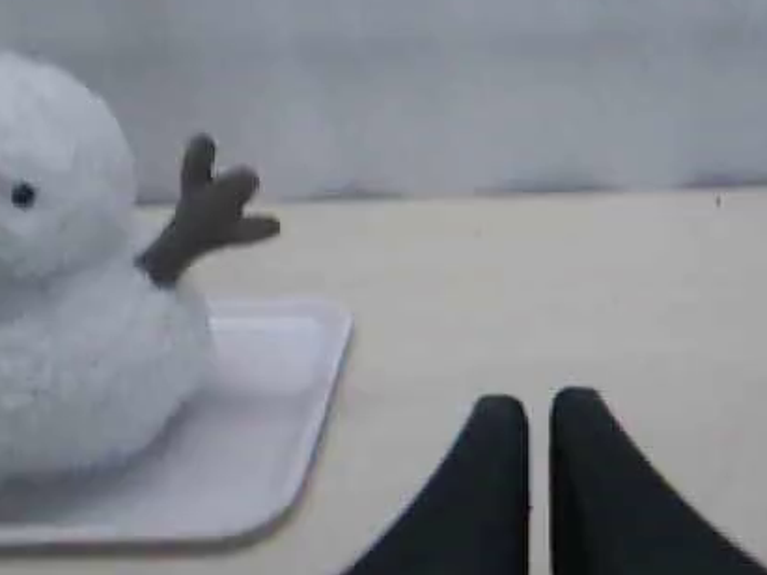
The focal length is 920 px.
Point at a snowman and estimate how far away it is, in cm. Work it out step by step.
Position in the image: (25, 284)
Edge pixels: (93, 94), (93, 467)
Apparent size = 467 - 94 = 373 px
Physical size ≈ 16.9 cm
Depth = focal length · physical size / apparent size = 920 · 16.9 / 373 = 41.7 cm
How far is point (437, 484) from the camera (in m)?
0.091
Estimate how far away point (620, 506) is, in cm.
8.5
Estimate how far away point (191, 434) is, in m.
0.473
